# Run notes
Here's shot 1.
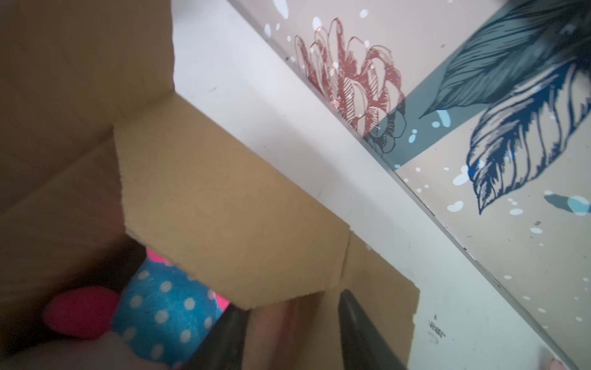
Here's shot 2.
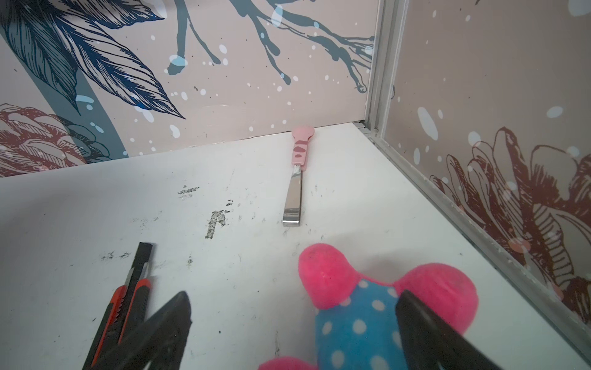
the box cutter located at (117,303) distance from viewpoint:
19.2 cm
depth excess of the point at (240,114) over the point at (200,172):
9.9 cm
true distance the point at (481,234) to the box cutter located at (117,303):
43.8 cm
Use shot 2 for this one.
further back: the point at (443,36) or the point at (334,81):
the point at (334,81)
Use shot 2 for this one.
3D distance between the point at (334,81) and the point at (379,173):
23.9 cm
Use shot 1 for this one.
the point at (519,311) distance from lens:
38.3 cm
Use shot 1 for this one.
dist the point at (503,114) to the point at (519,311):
35.6 cm
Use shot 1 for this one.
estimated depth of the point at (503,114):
27.3 cm
